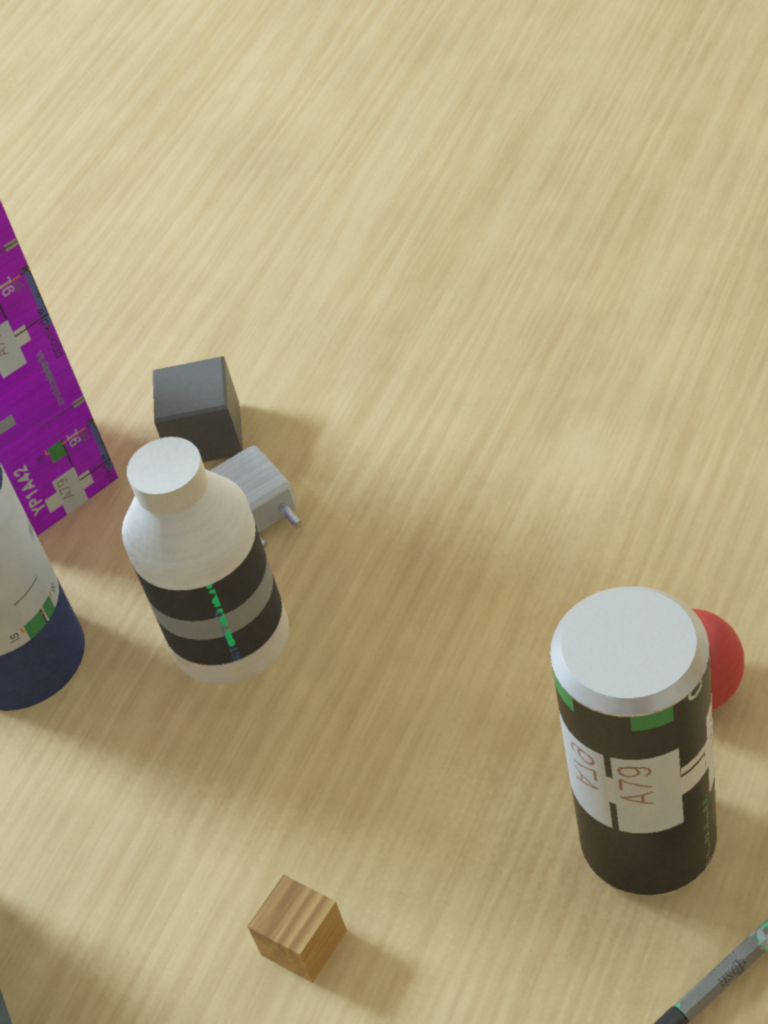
Along the camera's viewing axis, the can @ (638, 737) is 23.2 in out.
Along the camera's viewing axis, the bottle @ (202, 565) is 28.2 in out.
Along the camera's viewing axis, the cube @ (199, 407) is 33.0 in out.
Along the camera's viewing axis, the spot at (730, 401) is 32.8 in out.
